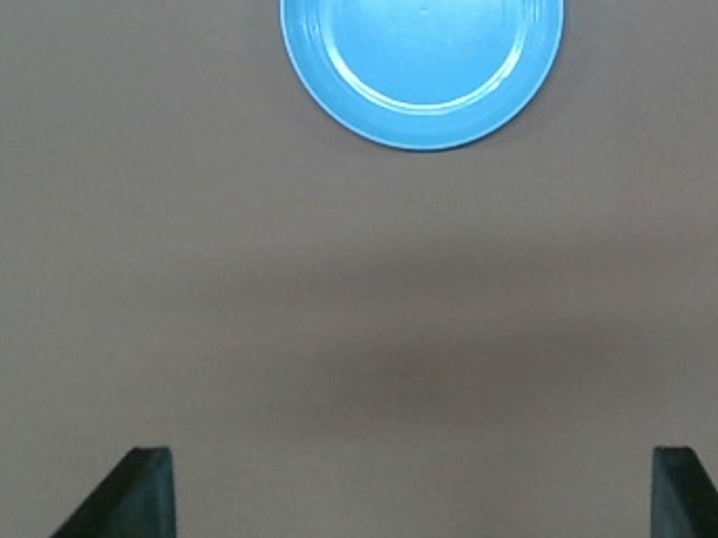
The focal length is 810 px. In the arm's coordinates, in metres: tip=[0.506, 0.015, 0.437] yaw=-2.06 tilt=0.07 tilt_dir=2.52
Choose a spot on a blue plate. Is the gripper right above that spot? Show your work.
Blue plate: pixel (421, 13)
Going straight down, the gripper lands at: (459, 147)
Gap right in the image ≈ -0.025 m
Gap up in the image ≈ 0.098 m
Image right, in the arm's axes = (cos(yaw), sin(yaw)) = (cos(-2.06), sin(-2.06)) = (-0.470, -0.883)
Image up, in the arm's axes = (-sin(yaw), cos(yaw)) = (0.883, -0.470)
Move = gap right × image right + gap up × image up = -0.025 × (-0.470, -0.883) + 0.098 × (0.883, -0.470) = (0.098, -0.024) m
New position = tip + move = (0.506, 0.015) + (0.098, -0.024) = (0.604, -0.009) m
Distance to move = √(0.098² + (-0.024)²) = 0.101 m
Lined up (within 0.02 m)? 0.101 ≥ 0.02, so no
